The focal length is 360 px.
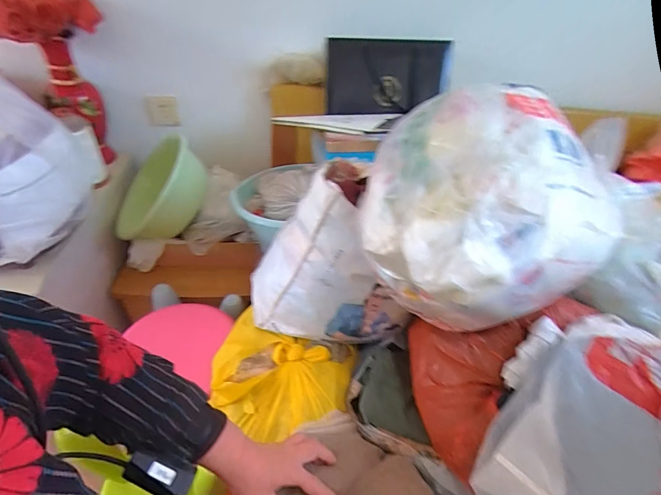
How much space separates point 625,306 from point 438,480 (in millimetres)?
403

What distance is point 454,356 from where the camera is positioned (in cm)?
55.5

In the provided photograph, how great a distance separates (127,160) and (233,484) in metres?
1.148

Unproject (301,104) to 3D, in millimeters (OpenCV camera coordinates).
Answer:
(-86, -432, 1079)

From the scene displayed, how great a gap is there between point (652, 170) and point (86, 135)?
1.609 metres

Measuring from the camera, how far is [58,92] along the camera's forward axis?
1.005 meters

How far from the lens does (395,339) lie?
707 millimetres

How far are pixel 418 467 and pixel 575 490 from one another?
0.193 m

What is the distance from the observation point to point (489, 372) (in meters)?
0.518

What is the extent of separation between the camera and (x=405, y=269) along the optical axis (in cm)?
40.9

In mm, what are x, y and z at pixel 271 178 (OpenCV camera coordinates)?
(-161, -189, 974)

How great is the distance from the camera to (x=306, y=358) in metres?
0.666

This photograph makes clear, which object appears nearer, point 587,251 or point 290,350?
point 587,251

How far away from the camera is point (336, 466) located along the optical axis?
50.0 cm

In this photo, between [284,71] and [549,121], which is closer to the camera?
[549,121]

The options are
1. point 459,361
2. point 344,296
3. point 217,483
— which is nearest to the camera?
point 459,361

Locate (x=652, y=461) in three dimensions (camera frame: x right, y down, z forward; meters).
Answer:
(0.334, 0.222, 0.370)

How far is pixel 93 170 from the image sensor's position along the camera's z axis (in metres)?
0.977

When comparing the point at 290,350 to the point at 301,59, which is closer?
the point at 290,350

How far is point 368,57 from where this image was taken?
3.388ft

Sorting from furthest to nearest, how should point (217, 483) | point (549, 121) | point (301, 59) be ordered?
point (301, 59) > point (217, 483) > point (549, 121)

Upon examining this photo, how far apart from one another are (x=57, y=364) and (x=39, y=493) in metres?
0.127

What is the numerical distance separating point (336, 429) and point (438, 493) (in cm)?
16.8
